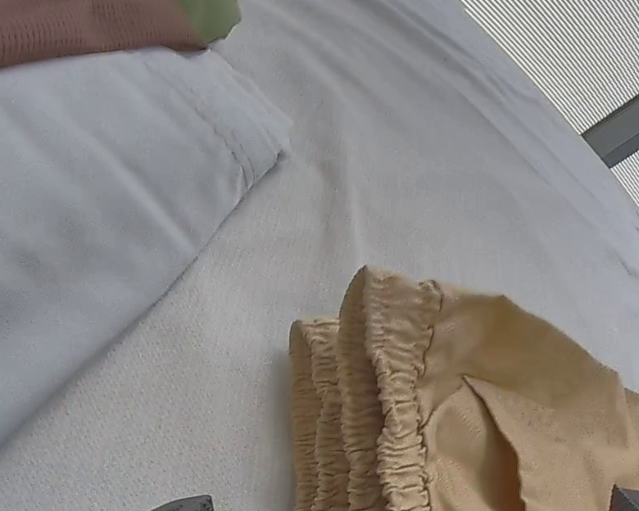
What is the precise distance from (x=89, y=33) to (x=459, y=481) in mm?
227

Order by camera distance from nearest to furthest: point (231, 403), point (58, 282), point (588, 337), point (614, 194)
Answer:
point (58, 282), point (231, 403), point (588, 337), point (614, 194)

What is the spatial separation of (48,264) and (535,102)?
99.4cm

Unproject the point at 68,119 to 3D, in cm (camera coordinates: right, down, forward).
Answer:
(-8.7, -4.7, 13.5)

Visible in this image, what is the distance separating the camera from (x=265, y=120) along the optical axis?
216 mm

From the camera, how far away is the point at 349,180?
0.871ft

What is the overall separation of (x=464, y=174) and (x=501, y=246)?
0.077 m

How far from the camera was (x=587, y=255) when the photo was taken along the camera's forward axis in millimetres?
506

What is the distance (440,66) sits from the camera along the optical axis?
0.492m

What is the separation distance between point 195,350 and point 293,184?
0.367 ft

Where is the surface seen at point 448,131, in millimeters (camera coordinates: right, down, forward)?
(125, -126, 402)

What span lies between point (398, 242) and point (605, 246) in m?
0.548

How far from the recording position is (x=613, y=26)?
1.011 metres

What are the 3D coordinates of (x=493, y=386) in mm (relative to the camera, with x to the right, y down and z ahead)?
(91, 70, 204)

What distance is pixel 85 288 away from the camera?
5.21 inches

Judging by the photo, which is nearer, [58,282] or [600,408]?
[58,282]

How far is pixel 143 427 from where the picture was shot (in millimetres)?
135

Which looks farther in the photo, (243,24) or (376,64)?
(376,64)

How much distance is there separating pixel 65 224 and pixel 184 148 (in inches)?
2.30

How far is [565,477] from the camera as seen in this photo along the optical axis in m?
0.226

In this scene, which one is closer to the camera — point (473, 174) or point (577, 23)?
point (473, 174)

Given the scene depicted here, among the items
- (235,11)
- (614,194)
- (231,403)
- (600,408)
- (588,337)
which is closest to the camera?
(231,403)

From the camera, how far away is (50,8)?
138mm
